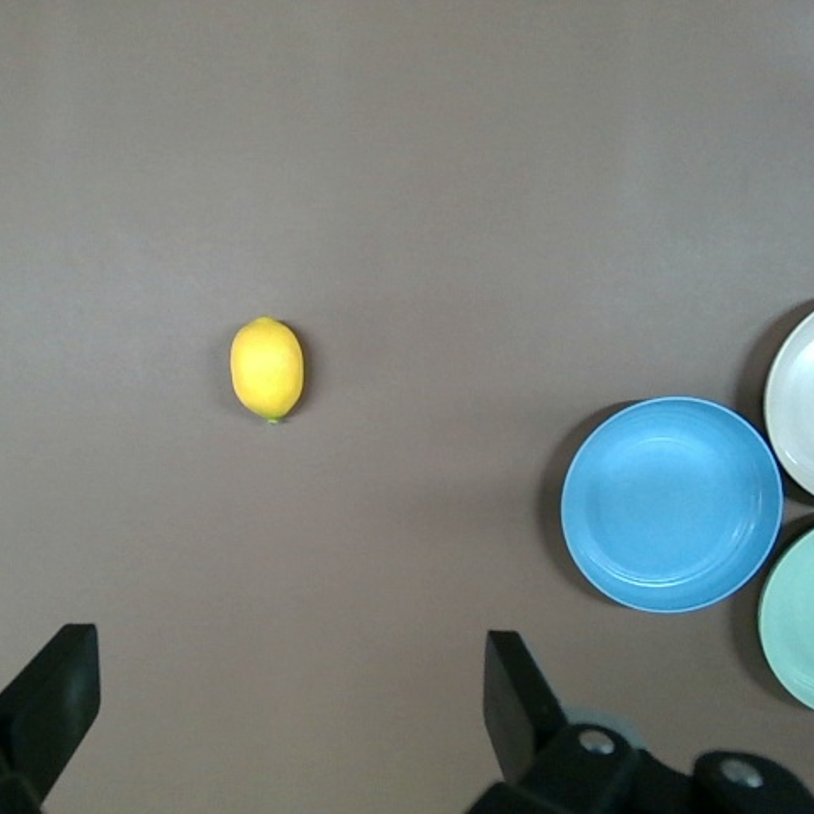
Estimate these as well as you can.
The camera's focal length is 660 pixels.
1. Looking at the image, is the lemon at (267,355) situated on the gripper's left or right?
The lemon at (267,355) is positioned to the gripper's left.
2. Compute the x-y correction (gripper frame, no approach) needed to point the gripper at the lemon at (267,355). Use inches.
To line the gripper up with the lemon at (267,355) in its own frame, it should move 1.8 inches left and 3.0 inches up.
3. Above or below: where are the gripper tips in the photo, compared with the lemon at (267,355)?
The gripper tips appear below the lemon at (267,355) in the photo.
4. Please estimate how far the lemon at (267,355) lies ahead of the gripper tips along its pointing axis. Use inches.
Along where the gripper points, the separation between its tips and the lemon at (267,355) is 15.7 inches.
